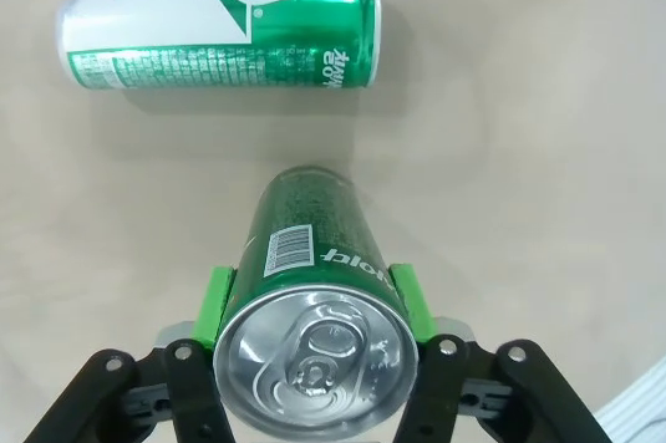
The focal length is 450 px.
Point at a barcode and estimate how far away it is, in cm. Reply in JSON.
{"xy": [290, 245], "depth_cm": 12.3}
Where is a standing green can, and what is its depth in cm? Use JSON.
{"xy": [320, 225], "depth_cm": 13.7}
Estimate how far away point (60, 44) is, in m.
0.172
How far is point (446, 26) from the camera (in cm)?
20.6
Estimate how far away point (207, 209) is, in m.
0.231
